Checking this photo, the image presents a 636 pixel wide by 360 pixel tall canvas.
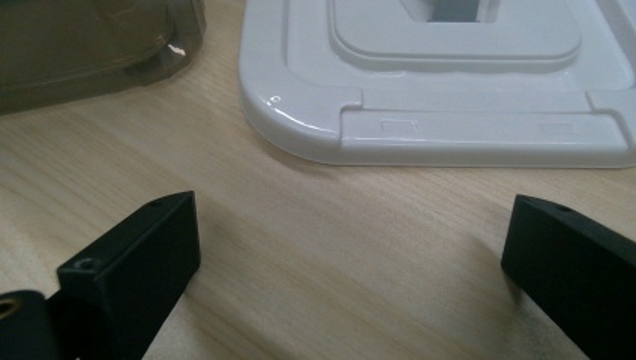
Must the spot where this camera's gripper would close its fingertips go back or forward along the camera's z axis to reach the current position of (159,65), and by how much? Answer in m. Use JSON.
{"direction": "forward", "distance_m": 0.020}

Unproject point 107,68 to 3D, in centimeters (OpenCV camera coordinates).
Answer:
(-8.5, -4.5, 13.1)

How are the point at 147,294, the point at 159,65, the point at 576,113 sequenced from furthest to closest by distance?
1. the point at 159,65
2. the point at 576,113
3. the point at 147,294

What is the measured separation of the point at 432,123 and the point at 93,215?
0.114 metres

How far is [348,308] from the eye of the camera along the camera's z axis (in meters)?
0.091

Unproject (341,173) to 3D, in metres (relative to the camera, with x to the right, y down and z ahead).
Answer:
(0.008, -0.002, 0.111)

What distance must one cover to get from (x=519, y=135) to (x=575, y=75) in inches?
1.72

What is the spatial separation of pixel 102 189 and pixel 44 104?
0.050m

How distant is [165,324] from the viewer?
89mm

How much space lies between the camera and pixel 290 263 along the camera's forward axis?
97mm

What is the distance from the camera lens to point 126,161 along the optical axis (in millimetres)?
114

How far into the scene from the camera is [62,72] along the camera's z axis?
13.2 centimetres

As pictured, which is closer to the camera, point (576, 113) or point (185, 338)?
point (185, 338)

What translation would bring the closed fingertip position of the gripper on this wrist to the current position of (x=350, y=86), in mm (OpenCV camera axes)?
(3, -41, 8)

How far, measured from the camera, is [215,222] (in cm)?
10.3

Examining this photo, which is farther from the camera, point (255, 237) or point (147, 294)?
point (255, 237)

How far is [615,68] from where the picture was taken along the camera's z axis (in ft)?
0.409

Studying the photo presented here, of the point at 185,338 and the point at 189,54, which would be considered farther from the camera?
the point at 189,54

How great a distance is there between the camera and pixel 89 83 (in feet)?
0.421

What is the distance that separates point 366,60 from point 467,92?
3.9 cm

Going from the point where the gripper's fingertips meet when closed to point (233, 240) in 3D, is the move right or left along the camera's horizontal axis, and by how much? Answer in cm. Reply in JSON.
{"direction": "left", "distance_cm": 3.5}

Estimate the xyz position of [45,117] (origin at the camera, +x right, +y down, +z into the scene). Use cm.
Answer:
(-10.3, -2.3, 12.2)

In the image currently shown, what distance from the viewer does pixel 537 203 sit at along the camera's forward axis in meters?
0.074

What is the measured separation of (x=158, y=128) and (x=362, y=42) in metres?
0.083

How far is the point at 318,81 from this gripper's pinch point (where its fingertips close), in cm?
4.4

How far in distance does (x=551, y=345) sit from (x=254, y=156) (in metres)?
0.103

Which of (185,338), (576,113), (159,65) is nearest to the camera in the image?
(185,338)
